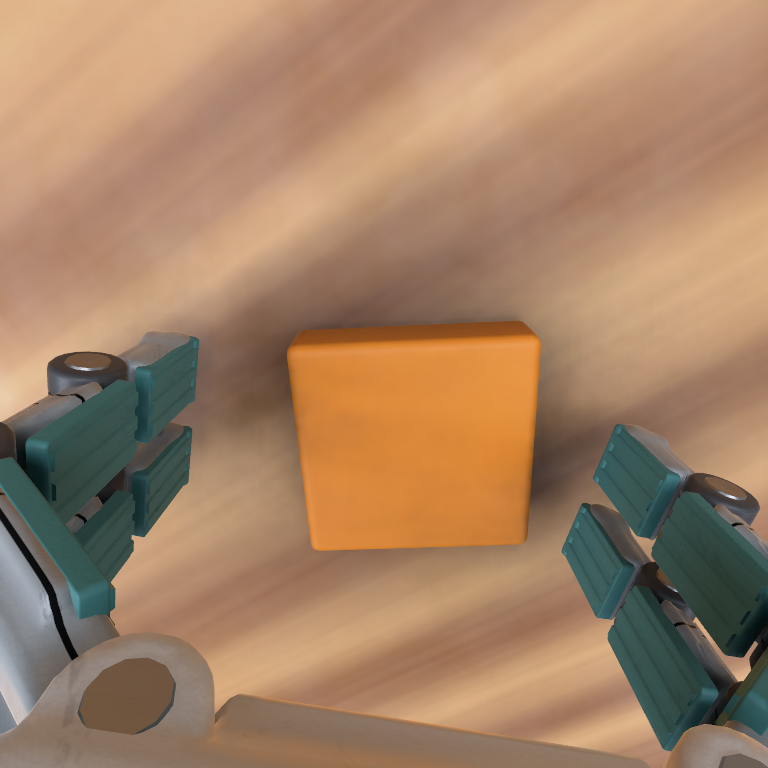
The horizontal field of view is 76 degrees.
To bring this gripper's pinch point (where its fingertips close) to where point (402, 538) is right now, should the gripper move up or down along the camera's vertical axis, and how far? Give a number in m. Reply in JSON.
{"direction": "down", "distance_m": 0.028}

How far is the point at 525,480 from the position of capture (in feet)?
0.48

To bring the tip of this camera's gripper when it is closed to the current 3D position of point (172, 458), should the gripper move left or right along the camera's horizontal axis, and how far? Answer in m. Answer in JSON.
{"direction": "left", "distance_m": 0.060}

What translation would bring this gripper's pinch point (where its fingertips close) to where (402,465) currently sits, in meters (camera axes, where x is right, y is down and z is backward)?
(0.002, 0.004, 0.002)

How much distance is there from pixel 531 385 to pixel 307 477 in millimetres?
71

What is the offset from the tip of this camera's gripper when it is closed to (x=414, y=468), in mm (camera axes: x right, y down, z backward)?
(6, 5, 2)

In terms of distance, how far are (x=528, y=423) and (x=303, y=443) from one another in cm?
6.5

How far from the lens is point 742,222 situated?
0.14 metres

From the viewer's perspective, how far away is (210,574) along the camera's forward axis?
18.7 cm

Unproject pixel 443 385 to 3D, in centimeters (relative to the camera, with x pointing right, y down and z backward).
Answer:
(1.6, 0.0, -13.6)

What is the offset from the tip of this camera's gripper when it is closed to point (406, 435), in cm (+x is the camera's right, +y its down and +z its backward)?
(0.3, -0.6, 0.6)

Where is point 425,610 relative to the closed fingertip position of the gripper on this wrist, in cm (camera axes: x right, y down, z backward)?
(1.3, 6.8, -4.5)

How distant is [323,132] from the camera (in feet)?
0.43

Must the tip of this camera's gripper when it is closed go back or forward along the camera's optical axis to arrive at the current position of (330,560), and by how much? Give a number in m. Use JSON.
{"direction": "forward", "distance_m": 0.037}

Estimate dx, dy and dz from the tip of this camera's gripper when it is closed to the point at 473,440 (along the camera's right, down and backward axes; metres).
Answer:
(0.022, -0.004, 0.005)

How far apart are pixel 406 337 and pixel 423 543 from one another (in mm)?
67

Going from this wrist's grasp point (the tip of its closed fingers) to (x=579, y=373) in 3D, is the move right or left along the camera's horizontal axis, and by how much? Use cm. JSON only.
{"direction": "right", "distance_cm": 5.8}

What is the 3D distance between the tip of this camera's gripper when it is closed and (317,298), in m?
0.05

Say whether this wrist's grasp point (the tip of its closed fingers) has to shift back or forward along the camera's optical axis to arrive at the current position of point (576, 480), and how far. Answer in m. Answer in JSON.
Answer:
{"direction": "forward", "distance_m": 0.022}

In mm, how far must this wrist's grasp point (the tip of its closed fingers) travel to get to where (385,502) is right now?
16
